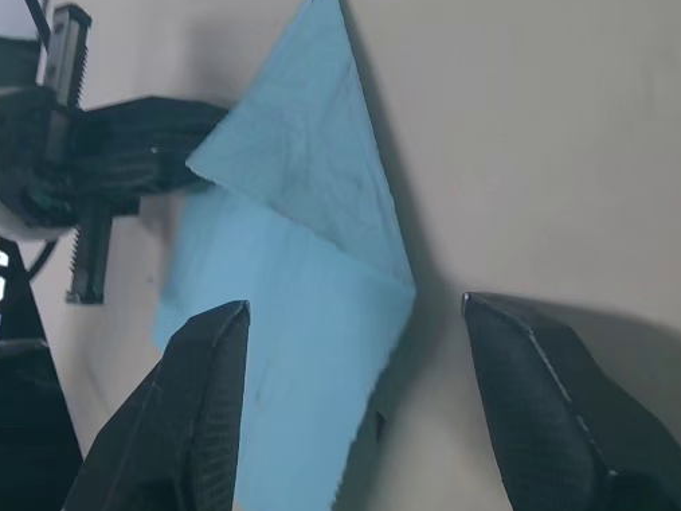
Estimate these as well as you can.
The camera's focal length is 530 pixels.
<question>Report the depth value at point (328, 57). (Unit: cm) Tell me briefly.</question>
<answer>The camera sees point (328, 57) at a depth of 13.9 centimetres.</answer>
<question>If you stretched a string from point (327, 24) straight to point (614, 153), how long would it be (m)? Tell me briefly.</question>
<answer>A straight line from point (327, 24) to point (614, 153) would be 0.086 metres long.</answer>
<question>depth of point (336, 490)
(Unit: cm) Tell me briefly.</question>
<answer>The range from the camera to point (336, 490) is 11.8 centimetres.</answer>
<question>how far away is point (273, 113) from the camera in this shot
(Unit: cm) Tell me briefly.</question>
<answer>Looking through the camera, point (273, 113) is about 15.5 centimetres away.</answer>
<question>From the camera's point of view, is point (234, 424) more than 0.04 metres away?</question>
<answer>yes</answer>
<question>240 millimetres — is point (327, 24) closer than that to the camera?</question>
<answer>yes</answer>
